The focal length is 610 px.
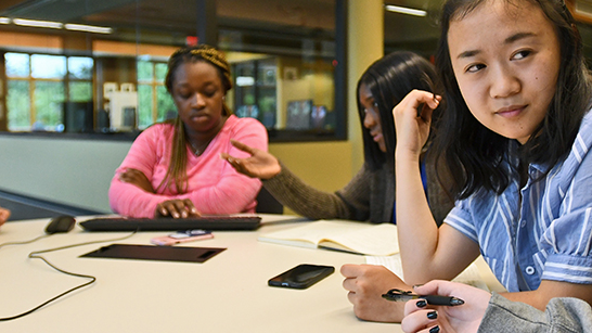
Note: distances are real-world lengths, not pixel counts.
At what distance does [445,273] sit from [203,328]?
58cm

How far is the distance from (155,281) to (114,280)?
0.10m

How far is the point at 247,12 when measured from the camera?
15.0 ft

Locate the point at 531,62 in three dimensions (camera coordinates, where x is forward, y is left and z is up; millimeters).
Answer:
(1112, -441, 194)

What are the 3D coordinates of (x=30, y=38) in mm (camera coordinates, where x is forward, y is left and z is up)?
(7277, 3038, 1480)

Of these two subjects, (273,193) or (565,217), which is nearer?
(565,217)

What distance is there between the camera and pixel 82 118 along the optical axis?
6118mm

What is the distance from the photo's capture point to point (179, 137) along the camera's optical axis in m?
2.74

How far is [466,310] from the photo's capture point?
0.84m

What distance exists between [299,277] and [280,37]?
3664 mm

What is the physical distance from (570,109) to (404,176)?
0.40m

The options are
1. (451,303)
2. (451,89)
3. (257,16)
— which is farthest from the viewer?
(257,16)

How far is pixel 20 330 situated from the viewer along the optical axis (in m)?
1.06

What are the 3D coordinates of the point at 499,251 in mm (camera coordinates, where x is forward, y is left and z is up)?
(1273, -433, -179)

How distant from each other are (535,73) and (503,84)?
0.06 m

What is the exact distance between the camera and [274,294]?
1.25m

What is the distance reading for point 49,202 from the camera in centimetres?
661

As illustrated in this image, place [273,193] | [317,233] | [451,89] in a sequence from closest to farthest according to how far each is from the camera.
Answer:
[451,89] → [317,233] → [273,193]

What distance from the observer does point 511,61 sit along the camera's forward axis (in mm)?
1122

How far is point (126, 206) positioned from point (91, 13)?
13.2 ft

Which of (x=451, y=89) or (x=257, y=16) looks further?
(x=257, y=16)

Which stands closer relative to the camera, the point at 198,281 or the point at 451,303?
the point at 451,303

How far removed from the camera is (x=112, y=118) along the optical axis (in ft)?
18.6
